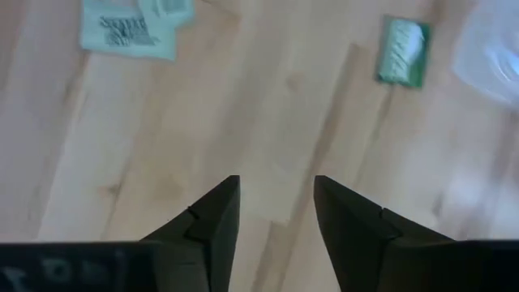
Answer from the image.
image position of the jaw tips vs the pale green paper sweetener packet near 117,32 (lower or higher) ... lower
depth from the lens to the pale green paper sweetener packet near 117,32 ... 18.4 cm
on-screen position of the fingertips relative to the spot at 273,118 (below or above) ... below
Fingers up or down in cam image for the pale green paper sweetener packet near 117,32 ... up
